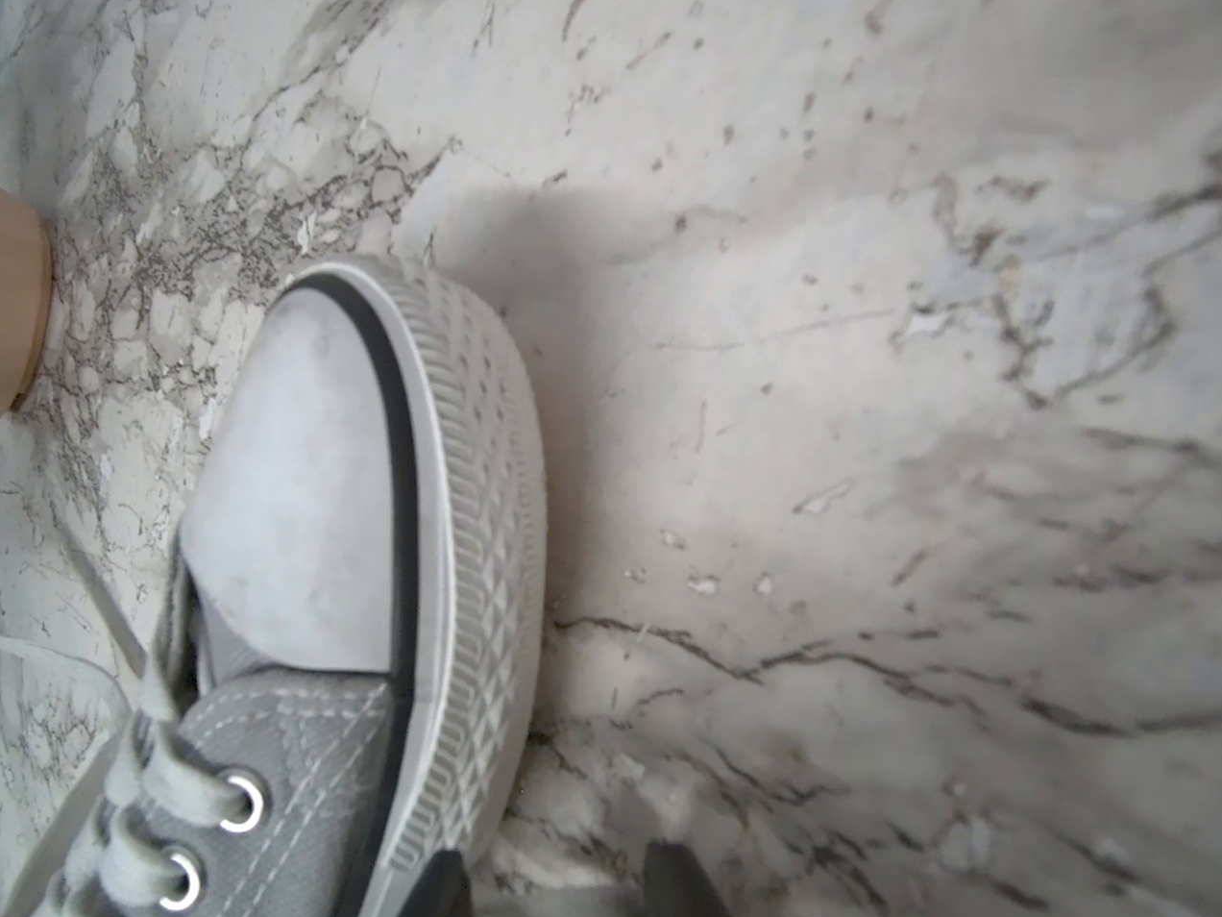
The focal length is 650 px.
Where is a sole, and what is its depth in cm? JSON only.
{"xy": [476, 438], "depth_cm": 9.4}
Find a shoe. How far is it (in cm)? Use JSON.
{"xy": [316, 751], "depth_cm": 9.4}
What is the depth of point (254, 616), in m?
0.096
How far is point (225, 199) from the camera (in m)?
0.213
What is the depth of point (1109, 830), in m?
0.070
